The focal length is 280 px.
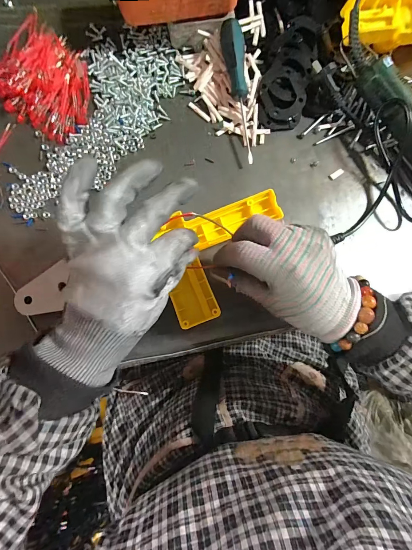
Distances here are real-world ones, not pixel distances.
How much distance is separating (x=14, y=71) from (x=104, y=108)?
99 mm

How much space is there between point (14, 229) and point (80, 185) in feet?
0.512

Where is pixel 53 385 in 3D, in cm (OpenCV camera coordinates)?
(-10.9, 7.9, 20.0)

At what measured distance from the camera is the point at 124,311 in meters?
0.183

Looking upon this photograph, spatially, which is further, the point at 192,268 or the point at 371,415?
the point at 371,415

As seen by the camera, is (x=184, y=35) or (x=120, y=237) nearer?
(x=120, y=237)

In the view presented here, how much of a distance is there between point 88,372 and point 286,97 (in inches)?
14.27

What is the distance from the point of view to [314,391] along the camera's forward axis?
1.383 feet

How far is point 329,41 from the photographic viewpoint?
342mm

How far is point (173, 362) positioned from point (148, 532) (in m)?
0.266

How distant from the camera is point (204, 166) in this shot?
0.328 metres

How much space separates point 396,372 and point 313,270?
12.1 centimetres

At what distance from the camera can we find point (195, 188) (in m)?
0.213

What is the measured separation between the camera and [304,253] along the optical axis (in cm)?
20.0

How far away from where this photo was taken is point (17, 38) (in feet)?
1.032

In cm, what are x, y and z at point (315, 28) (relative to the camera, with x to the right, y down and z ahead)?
(13.4, -30.1, 34.1)

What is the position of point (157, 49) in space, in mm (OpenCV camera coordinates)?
(-58, -272, 337)

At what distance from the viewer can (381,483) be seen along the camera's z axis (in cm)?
18.5

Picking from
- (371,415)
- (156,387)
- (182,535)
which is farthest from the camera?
(371,415)

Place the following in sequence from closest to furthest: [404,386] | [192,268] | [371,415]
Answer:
[404,386], [192,268], [371,415]

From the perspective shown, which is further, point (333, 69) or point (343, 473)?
point (333, 69)

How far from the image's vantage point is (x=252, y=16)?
1.124ft

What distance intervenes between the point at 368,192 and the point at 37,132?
0.396 m
